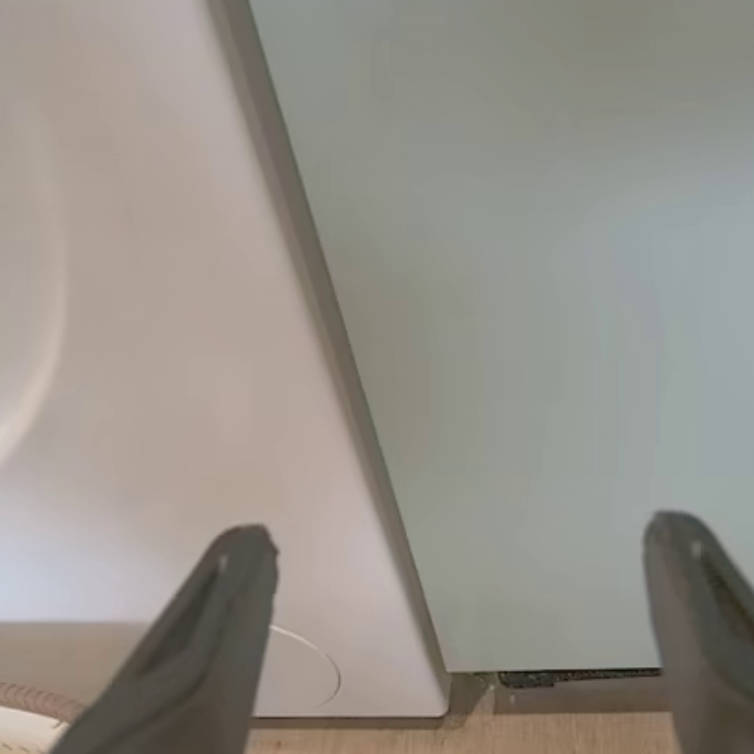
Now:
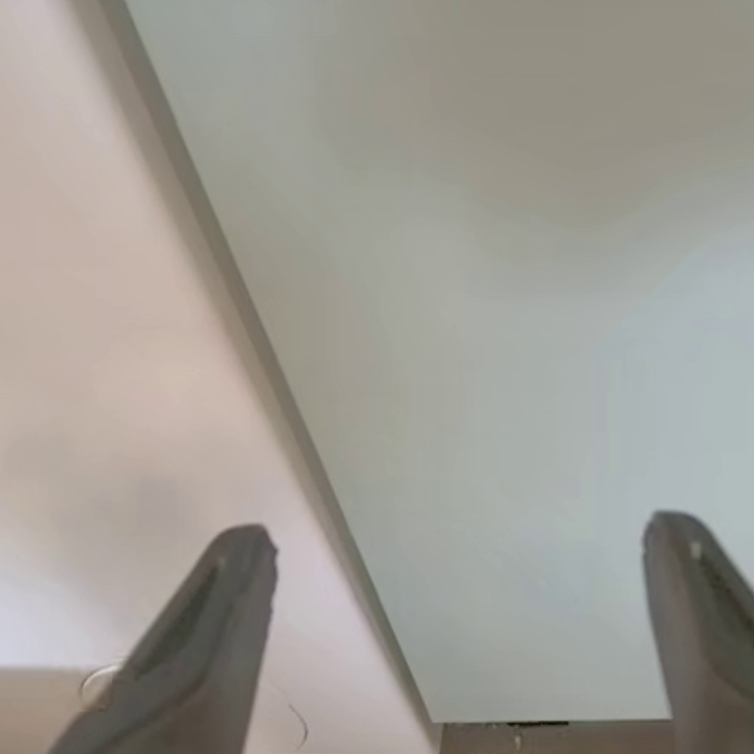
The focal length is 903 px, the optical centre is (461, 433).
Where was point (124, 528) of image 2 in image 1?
[216, 500]
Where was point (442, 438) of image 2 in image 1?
[473, 430]
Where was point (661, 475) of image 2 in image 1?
[635, 461]
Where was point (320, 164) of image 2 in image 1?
[405, 232]
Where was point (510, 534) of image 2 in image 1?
[519, 507]
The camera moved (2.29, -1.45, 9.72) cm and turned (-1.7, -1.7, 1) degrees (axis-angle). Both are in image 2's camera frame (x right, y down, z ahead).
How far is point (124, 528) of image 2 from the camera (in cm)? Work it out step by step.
Same point in image 1: (216, 500)
Lens distortion: small
With the camera's turn undone = (216, 500) rotated by (1.7, 1.7, -1) degrees = (246, 477)
Disparity in x = 246 - 124 = 122 px
Pixels from centre = 246 - 461 = -215 px
Depth = (focal length × move right - pixels from centre × move ahead) / disparity = (903 × 2.29 - (-215) × 9.72) / 122 = (2067.87 - (-2089.8)) / 122 = 4157.67 / 122 = 34.1 cm
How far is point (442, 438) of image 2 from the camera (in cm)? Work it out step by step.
Same point in image 1: (473, 430)
Lens distortion: small
With the camera's turn undone = (473, 430) rotated by (1.7, 1.7, -1) degrees = (500, 403)
Disparity in x = 500 - 442 = 58 px
Pixels from centre = 500 - 461 = 39 px
Depth = (focal length × move right - pixels from centre × move ahead) / disparity = (903 × 2.29 - 39 × 9.72) / 58 = (2067.87 - 379.08) / 58 = 1688.79 / 58 = 29.1 cm
